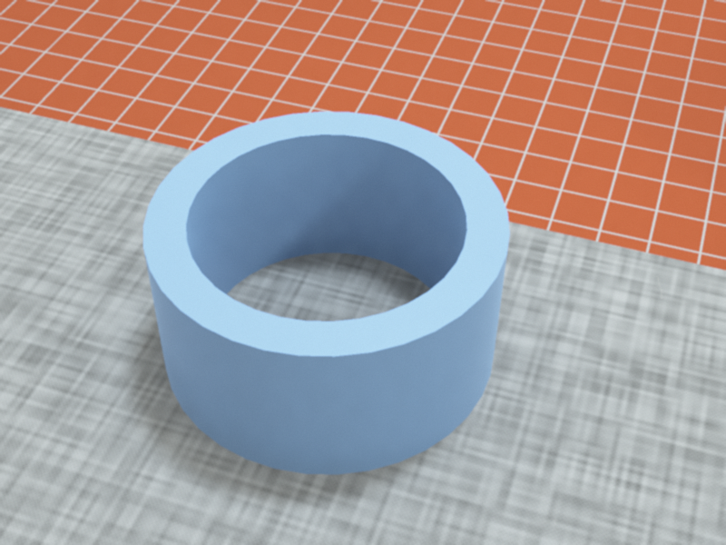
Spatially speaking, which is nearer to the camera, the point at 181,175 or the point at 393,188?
the point at 181,175

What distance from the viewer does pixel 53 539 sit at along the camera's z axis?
27.9 centimetres

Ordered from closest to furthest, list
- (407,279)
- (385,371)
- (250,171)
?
1. (385,371)
2. (250,171)
3. (407,279)

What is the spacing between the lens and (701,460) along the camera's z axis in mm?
297

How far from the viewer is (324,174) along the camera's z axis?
1.092 feet

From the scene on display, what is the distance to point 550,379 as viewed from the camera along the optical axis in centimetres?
31.8

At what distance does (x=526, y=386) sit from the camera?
316 millimetres

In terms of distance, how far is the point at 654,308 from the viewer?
338 millimetres

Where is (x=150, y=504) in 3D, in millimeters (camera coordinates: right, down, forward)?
(-56, 61, 286)

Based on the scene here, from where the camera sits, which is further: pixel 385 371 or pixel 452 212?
pixel 452 212

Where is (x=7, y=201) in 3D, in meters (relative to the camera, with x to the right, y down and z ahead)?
(-0.122, -0.024, 0.374)

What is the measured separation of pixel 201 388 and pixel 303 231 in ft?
0.26

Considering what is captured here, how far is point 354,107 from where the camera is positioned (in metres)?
1.44

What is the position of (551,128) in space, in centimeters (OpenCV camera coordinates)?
(24.4, -18.6, 141.1)

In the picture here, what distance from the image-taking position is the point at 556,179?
133.7cm

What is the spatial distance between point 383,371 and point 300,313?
74mm

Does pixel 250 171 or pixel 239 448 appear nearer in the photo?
pixel 239 448

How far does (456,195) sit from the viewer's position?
0.30m

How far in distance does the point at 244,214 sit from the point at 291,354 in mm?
82

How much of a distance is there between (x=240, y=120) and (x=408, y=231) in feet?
3.65

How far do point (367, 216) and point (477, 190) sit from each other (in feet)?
0.16

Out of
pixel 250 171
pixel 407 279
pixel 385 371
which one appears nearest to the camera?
pixel 385 371
